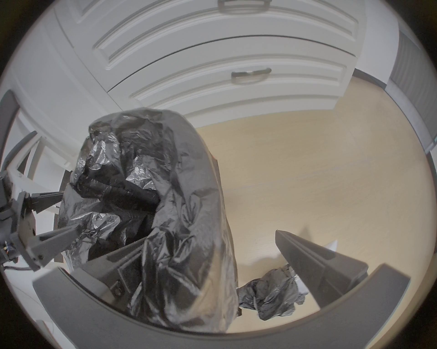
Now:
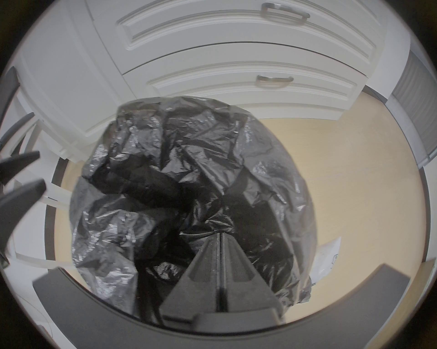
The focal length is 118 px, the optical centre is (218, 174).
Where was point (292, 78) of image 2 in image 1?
[270, 69]
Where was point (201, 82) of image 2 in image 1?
[178, 89]
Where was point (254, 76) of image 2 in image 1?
[229, 73]
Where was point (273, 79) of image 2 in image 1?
[249, 73]
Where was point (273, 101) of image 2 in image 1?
[255, 96]
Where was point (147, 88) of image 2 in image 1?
[130, 102]
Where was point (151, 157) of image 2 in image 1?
[116, 167]
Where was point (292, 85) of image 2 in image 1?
[273, 77]
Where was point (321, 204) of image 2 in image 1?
[318, 202]
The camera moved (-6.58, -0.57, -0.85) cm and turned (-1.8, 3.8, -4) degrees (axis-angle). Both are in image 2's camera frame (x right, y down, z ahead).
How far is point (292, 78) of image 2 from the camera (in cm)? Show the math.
In image 1: (270, 69)
Lens distortion: too large to triangulate
Estimated depth ≈ 23.9 cm
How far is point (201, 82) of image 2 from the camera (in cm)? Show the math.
In image 1: (178, 89)
Lens distortion: too large to triangulate
Estimated depth ≈ 26.3 cm
